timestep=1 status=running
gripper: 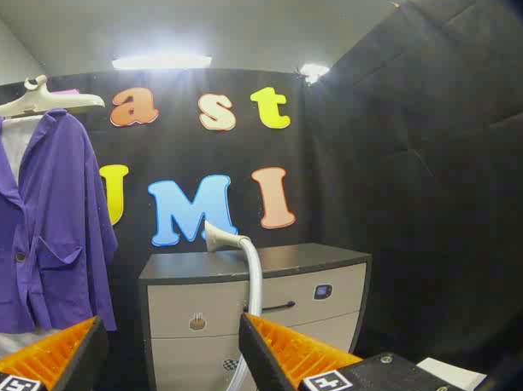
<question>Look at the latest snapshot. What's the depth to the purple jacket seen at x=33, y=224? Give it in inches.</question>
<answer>Somewhere near 16.0 in.</answer>
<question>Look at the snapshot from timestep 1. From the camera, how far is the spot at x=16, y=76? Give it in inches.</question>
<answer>The depth is 67.1 in.</answer>
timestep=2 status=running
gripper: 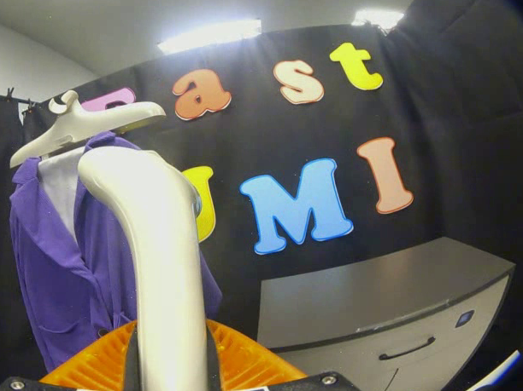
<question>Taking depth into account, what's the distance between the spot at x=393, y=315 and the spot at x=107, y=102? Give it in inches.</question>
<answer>My estimate is 48.7 in.</answer>
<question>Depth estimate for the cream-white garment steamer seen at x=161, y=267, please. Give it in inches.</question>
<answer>Somewhere near 4.6 in.</answer>
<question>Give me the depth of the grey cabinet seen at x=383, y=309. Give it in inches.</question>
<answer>Its depth is about 16.5 in.</answer>
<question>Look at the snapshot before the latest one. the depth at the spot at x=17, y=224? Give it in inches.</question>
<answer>That's 15.6 in.</answer>
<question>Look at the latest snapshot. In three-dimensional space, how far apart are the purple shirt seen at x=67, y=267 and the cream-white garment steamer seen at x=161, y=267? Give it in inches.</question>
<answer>approx 13.9 in</answer>
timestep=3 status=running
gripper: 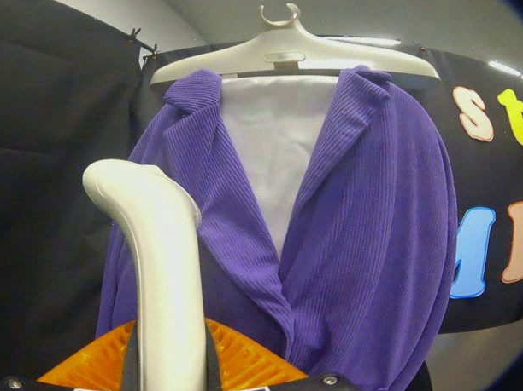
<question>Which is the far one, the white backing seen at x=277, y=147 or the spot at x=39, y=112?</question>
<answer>The spot at x=39, y=112, I'd say.</answer>
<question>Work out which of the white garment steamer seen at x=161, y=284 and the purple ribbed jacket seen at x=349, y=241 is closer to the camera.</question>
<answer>The white garment steamer, it seems.</answer>
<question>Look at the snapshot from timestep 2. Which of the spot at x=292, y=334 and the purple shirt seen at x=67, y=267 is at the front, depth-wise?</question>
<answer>Pretty sure it's the purple shirt seen at x=67, y=267.</answer>
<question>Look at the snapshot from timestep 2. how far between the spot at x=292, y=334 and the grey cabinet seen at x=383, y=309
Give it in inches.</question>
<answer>They're about 6.7 in apart.</answer>
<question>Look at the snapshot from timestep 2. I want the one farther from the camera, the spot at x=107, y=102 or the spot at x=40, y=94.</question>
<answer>I think the spot at x=40, y=94.</answer>
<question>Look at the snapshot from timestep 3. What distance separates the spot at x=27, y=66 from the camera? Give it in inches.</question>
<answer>Depth: 21.0 in.</answer>
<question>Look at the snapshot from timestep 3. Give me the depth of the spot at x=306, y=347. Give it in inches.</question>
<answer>The spot at x=306, y=347 sits about 7.5 in away.</answer>
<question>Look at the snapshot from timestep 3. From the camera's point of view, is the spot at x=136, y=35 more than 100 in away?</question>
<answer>no</answer>
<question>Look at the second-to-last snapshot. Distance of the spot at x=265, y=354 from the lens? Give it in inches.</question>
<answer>About 3.9 in from the camera.</answer>
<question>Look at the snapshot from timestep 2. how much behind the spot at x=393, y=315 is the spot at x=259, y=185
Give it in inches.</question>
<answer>Around 22.5 in, I think.</answer>
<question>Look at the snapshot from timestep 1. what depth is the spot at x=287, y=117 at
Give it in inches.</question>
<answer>The spot at x=287, y=117 sits about 51.8 in away.</answer>
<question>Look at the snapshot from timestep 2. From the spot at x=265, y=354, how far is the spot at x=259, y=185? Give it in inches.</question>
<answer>roughly 34.2 in</answer>
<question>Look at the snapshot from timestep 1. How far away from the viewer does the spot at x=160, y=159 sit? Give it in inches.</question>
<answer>Looks like 43.6 in.</answer>
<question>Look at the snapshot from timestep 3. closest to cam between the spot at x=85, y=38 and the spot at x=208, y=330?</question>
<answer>It's the spot at x=208, y=330.</answer>
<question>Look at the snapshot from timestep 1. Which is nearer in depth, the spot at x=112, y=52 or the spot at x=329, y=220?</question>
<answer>The spot at x=329, y=220 is nearer.</answer>
